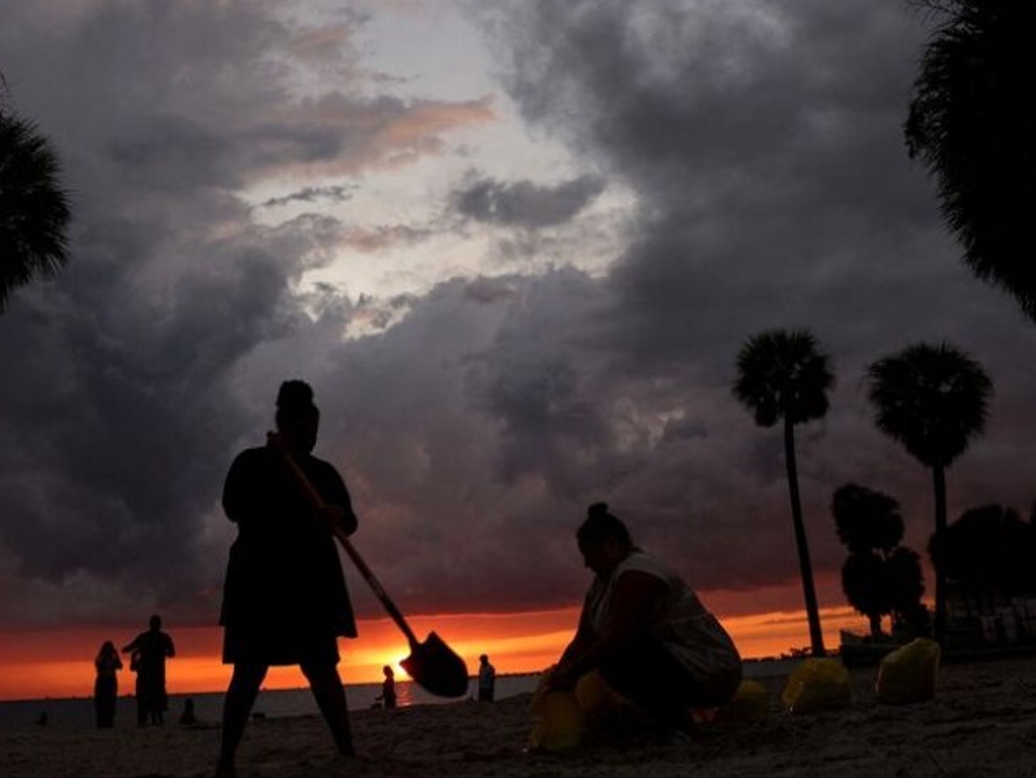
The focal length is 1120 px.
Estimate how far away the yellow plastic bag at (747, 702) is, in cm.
602.0
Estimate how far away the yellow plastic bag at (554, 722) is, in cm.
541.8
